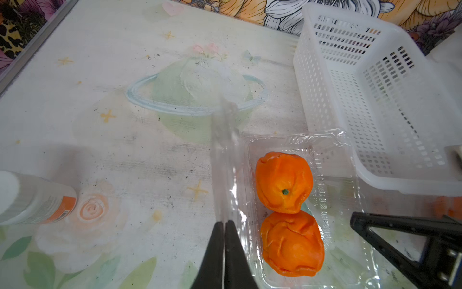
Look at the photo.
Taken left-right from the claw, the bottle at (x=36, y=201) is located 173 millimeters to the left.
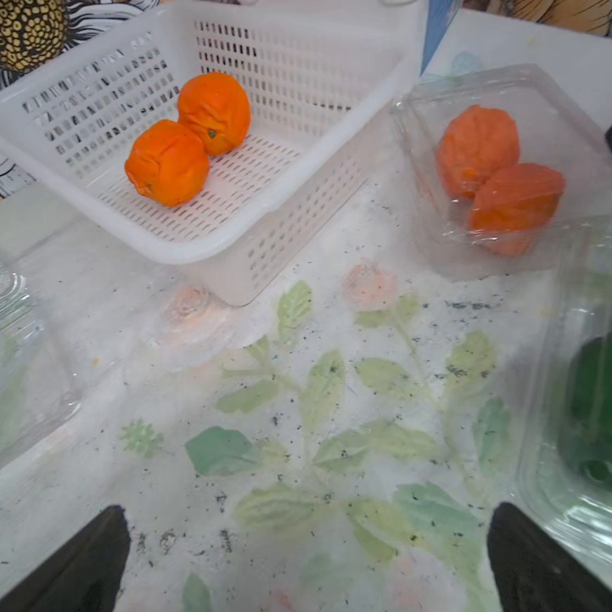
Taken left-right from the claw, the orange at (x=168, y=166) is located 131 millimeters to the left.
